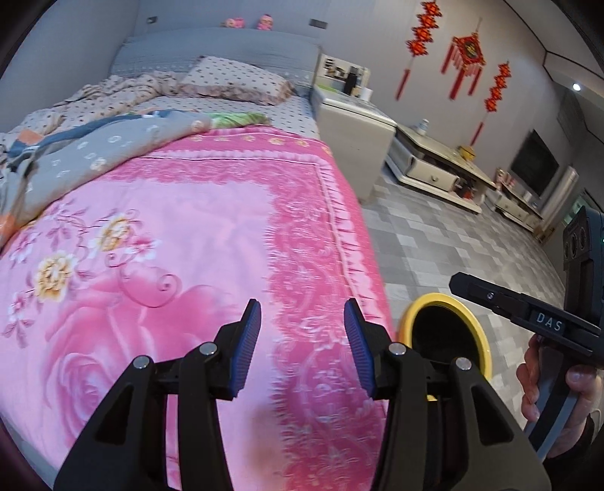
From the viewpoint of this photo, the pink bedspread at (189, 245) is 34 centimeters away.
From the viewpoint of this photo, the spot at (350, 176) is 135 centimeters away.
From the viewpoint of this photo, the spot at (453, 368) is 6 centimeters away.
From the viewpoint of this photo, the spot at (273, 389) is 21 centimeters away.
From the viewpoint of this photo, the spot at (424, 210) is 176 centimeters away.
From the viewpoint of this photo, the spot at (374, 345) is 8 centimeters away.
